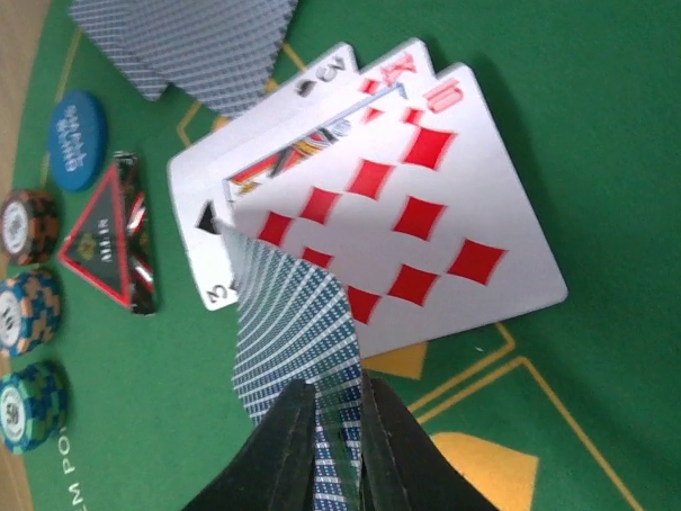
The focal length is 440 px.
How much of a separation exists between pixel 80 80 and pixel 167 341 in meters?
0.137

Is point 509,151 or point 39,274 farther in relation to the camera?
point 39,274

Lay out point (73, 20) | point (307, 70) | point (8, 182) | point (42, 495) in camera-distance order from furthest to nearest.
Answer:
point (8, 182), point (42, 495), point (73, 20), point (307, 70)

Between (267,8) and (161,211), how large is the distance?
0.288 feet

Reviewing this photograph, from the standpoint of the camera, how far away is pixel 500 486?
0.361ft

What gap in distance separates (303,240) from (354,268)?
18 mm

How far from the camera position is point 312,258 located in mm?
131

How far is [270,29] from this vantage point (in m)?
0.143

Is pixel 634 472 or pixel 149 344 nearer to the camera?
pixel 634 472

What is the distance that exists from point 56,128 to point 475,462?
0.233m

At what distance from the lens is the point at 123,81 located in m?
0.192

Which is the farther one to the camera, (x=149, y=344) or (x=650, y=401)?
(x=149, y=344)

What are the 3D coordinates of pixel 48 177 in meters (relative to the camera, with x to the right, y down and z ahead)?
(-0.154, -0.041, 0.228)

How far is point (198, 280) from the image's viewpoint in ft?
0.530

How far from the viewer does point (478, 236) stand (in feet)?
0.352

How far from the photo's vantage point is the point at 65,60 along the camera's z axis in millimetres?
218

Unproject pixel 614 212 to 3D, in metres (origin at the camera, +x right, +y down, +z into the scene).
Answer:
(0.060, -0.010, 0.097)

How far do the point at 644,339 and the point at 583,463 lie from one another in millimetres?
32

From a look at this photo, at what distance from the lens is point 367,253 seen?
0.122 metres

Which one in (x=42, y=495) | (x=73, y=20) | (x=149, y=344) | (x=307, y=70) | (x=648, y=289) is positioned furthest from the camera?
(x=42, y=495)

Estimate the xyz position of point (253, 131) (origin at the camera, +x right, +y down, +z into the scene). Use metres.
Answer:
(-0.029, -0.042, 0.148)

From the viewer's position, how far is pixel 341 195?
0.125 meters

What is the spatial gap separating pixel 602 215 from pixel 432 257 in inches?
1.54
